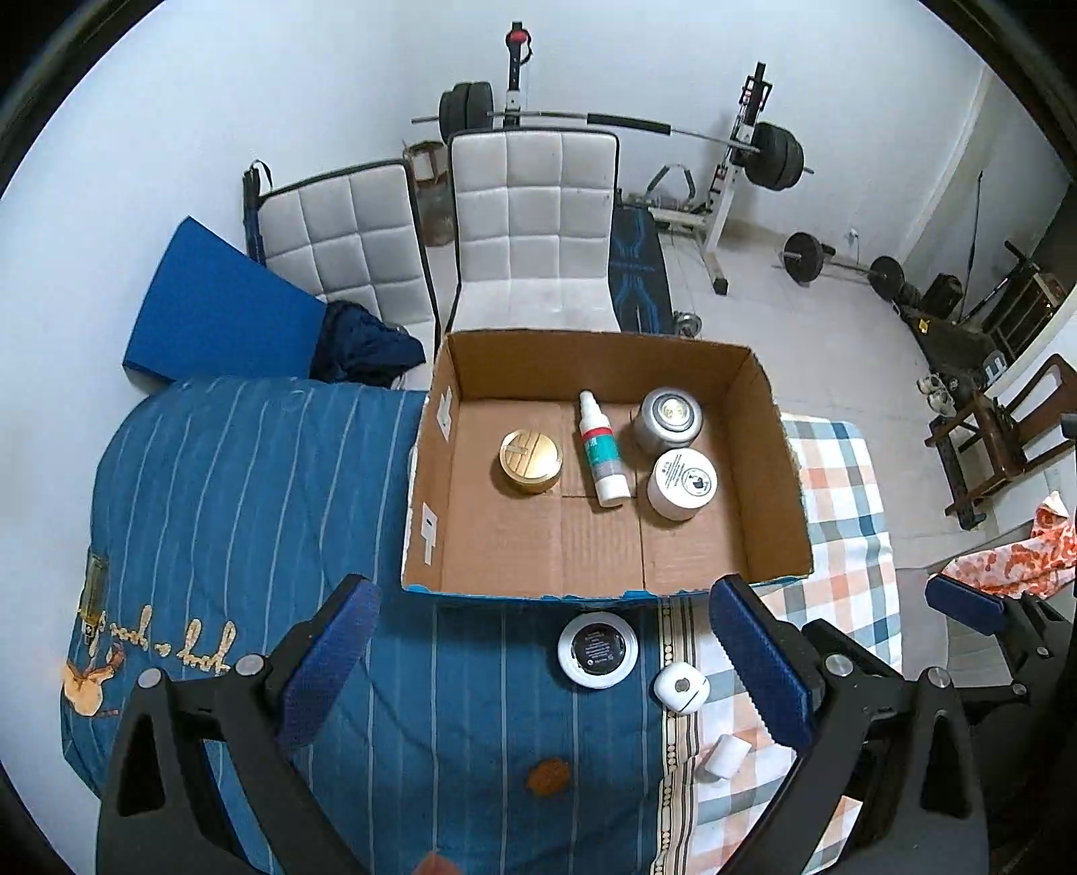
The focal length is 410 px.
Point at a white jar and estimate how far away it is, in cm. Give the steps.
Pixel: (682, 483)
Edges: (659, 457), (701, 508)
Size in the image = √((701 - 659)² + (508 - 457)²) = 66 px
Real size ≈ 6.8 cm
Distance = focal length × real size / size in the image = 410 × 6.8 / 66 = 42.2 cm
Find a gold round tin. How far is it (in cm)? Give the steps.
Pixel: (530, 460)
Edges: (530, 430), (530, 494)
Size in the image = 494 - 430 = 64 px
Real size ≈ 6.7 cm
Distance = focal length × real size / size in the image = 410 × 6.7 / 64 = 42.9 cm
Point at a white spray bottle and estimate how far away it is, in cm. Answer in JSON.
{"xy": [601, 458], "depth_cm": 42.7}
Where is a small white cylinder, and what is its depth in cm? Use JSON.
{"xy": [724, 756], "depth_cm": 29.6}
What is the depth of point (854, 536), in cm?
41.7
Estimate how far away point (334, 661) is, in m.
0.079
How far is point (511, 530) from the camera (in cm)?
41.6
